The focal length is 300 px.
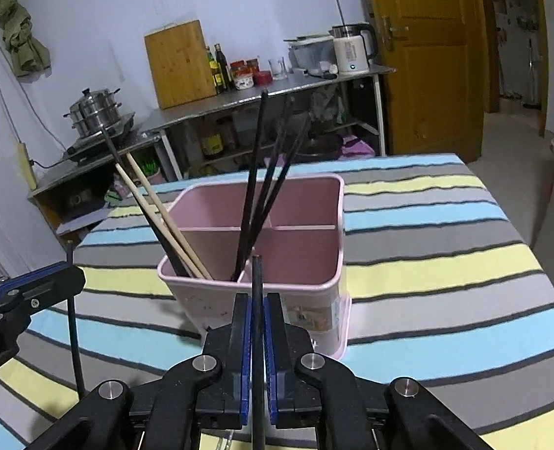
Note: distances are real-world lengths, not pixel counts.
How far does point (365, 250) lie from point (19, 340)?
53.2 cm

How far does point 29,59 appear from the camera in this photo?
39.79 inches

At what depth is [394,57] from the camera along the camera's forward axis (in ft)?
4.206

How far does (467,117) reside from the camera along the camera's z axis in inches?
62.21

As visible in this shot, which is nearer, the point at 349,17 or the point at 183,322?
the point at 183,322

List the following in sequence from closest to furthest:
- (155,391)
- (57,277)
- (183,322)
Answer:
(155,391)
(57,277)
(183,322)

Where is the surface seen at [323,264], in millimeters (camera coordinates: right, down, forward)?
(36, 30, 231)

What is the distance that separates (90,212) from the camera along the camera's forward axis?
129.3 cm

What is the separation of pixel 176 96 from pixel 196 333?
1.458 m

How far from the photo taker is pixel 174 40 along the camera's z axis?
1287 mm

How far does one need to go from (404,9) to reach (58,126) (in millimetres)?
2010

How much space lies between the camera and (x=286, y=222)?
0.894 ft

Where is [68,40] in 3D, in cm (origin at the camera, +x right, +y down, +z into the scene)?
(-112.1, -103.3, 113.2)

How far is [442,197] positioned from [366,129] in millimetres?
1232

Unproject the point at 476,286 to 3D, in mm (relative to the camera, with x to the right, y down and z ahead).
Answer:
(215, 64, 267)

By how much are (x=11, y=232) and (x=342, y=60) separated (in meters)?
1.669

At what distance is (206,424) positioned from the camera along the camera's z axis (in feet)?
0.200

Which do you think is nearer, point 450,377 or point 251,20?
point 450,377

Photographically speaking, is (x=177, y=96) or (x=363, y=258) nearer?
(x=363, y=258)

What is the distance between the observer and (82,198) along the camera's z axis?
4.272 feet

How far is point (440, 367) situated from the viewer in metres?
0.214

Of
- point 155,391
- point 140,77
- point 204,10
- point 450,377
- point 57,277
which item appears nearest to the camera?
point 155,391

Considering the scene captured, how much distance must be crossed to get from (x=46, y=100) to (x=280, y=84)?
1.332 m
